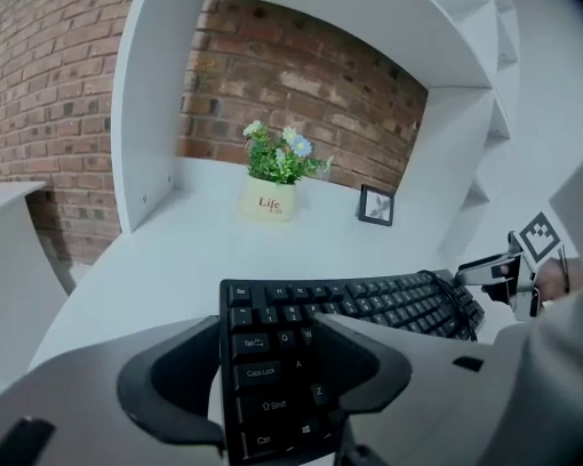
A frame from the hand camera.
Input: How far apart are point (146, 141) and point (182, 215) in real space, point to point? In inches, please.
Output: 5.5 inches
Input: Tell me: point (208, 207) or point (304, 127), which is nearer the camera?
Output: point (208, 207)
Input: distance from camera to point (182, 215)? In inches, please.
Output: 10.6 inches
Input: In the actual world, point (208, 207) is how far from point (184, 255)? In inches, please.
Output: 6.0 inches
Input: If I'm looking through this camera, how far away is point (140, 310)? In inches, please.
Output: 4.6 inches
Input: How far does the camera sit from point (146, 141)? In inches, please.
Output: 7.2 inches
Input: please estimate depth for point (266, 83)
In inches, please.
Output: 14.4 inches
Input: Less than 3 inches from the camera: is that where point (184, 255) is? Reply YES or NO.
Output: NO
